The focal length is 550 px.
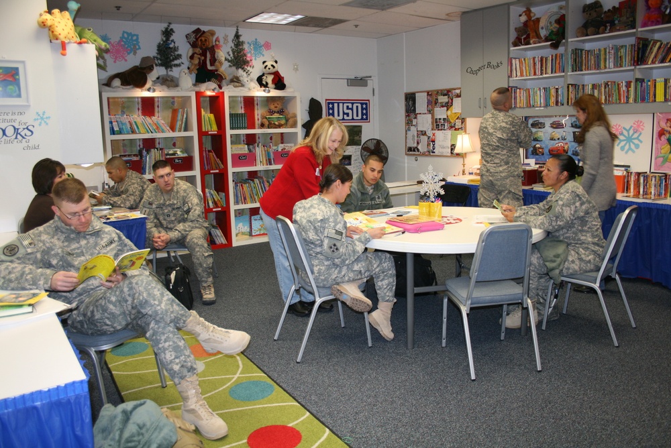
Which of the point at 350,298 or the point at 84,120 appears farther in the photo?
the point at 84,120

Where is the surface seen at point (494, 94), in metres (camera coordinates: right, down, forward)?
(1.51, -1.23, 5.28)

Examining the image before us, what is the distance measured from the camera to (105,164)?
18.8ft

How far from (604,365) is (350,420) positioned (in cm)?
154

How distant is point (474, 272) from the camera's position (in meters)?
2.88

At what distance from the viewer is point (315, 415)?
2682 mm

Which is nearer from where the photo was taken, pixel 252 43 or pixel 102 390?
pixel 102 390

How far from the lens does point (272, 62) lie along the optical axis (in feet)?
22.5

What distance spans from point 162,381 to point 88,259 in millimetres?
788

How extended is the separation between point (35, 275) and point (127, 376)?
1.04m

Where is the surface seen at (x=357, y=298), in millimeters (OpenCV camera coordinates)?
(122, 420, 3111)

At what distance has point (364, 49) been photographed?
7855mm

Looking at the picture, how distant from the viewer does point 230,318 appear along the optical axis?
162 inches

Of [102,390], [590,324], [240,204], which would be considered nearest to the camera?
[102,390]

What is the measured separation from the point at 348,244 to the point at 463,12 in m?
4.15

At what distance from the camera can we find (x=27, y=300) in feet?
6.79

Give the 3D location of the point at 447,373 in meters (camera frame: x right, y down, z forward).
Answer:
(0.62, 0.83, 3.08)

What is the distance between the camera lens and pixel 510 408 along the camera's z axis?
8.80 ft

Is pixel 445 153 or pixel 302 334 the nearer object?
pixel 302 334

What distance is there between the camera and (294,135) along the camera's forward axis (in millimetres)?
7078

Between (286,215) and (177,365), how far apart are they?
1.59 metres

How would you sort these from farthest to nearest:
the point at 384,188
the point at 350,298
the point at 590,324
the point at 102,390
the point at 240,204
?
the point at 240,204 → the point at 384,188 → the point at 590,324 → the point at 350,298 → the point at 102,390

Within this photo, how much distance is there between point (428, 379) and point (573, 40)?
12.8ft
